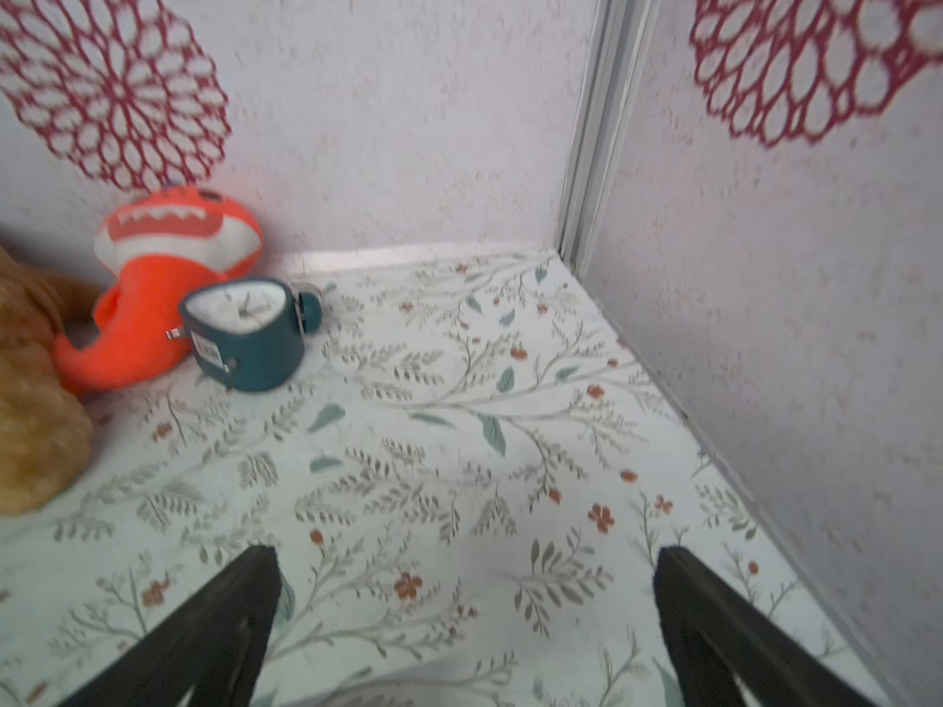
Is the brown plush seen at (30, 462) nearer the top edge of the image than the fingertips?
Yes.
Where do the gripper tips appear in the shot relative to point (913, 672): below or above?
In the shot, the gripper tips are above point (913, 672).
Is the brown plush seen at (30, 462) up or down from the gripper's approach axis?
Go down.
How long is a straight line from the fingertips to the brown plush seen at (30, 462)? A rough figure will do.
Close to 30 centimetres.
